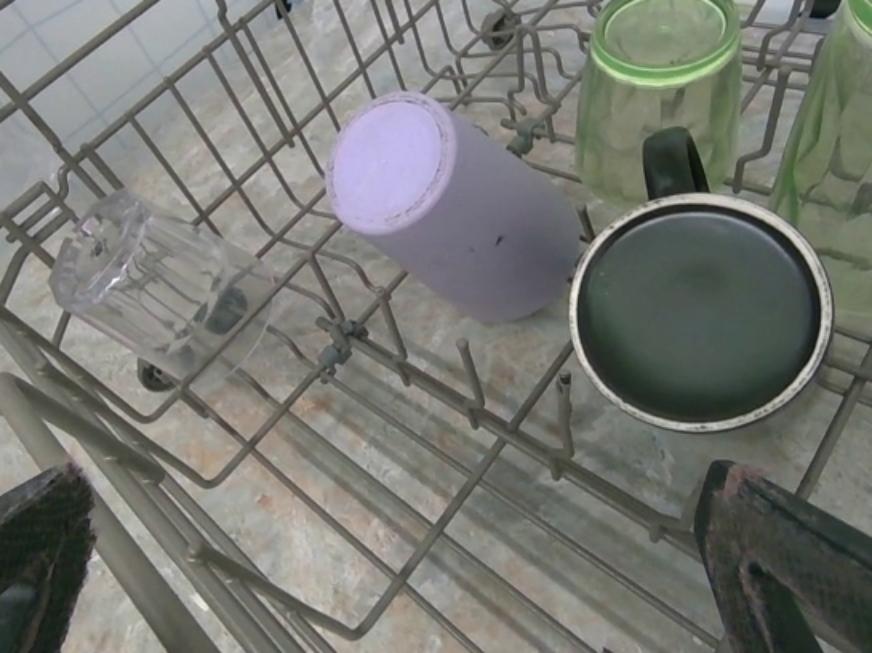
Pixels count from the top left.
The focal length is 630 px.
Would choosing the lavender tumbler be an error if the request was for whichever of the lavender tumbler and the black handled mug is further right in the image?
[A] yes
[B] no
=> A
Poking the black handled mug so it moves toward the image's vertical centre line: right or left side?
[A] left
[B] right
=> B
